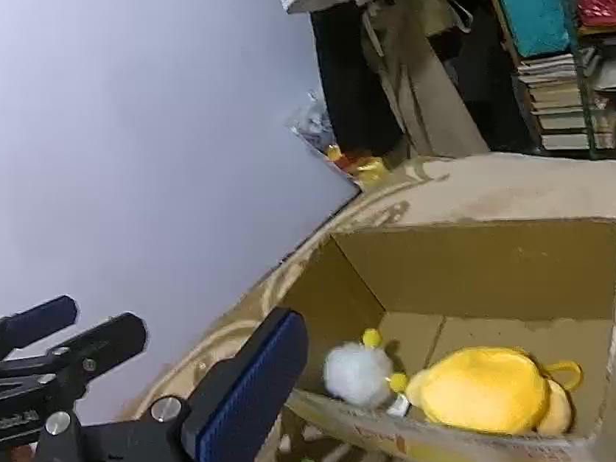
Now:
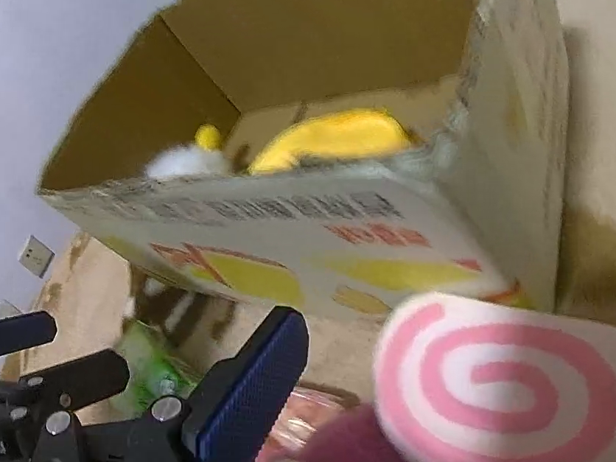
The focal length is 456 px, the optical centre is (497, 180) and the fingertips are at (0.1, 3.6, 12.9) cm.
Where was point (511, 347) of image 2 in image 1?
out of view
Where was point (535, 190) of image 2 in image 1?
out of view
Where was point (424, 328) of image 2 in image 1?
out of view
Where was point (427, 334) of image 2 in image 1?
out of view
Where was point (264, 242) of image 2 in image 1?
[450, 443]
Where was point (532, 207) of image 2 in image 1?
out of view
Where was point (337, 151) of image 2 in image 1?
[494, 385]
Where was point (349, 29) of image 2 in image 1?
[493, 282]
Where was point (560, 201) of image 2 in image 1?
out of view
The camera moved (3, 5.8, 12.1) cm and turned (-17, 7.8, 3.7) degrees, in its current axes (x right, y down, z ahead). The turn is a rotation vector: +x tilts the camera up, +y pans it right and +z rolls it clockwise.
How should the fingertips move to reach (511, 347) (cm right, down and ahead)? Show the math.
In image 1: out of view, so can't triangulate
Depth: about 11.2 cm
Right of the camera: about 0.4 cm
Down from the camera: about 4.3 cm
Offset = (right, down, depth) - fingertips = (0.4, 4.3, 11.2) - (0.1, 3.6, 12.9) = (0.3, 0.7, -1.7) cm
Would the fingertips close on that exact spot? yes
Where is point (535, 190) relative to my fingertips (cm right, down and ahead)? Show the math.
In image 1: out of view, so can't triangulate
Depth: about 13.7 cm
Right of the camera = (x - centre x) * depth / focal length = (535 - 497) * 13.7 / 456 = 1.1 cm
Down from the camera = (y - centre y) * depth / focal length = (190 - 180) * 13.7 / 456 = 0.3 cm
Offset = (right, down, depth) - fingertips = (1.1, 0.3, 13.7) - (0.1, 3.6, 12.9) = (1.0, -3.3, 0.8) cm
Would the fingertips close on that exact spot? no
